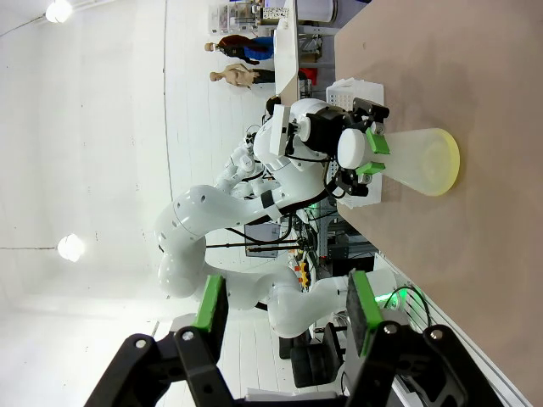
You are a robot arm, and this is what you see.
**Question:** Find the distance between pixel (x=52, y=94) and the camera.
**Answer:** Around 3.09 m

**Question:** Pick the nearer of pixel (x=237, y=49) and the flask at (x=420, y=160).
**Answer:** The flask at (x=420, y=160)

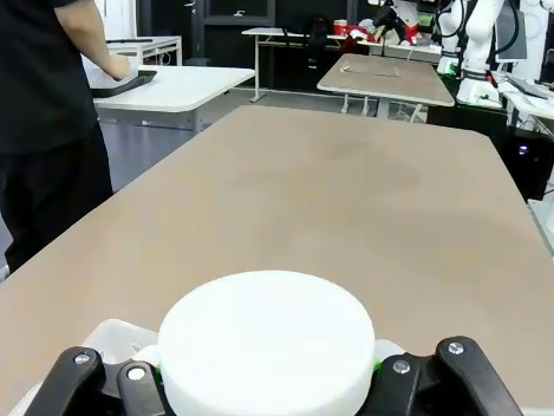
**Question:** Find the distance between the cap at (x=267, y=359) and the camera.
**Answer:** Around 0.09 m

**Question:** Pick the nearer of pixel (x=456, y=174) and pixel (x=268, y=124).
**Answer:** Pixel (x=456, y=174)

